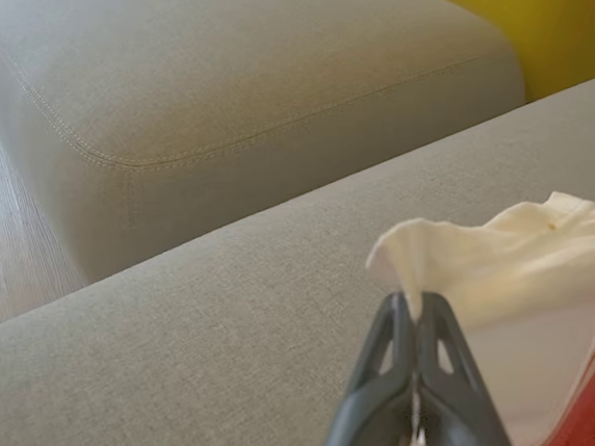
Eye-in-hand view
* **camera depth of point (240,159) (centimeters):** 49
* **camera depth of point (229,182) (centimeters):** 49
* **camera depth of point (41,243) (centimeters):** 91
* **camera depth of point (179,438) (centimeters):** 21
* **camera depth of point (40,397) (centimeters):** 25
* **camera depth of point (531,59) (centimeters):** 69
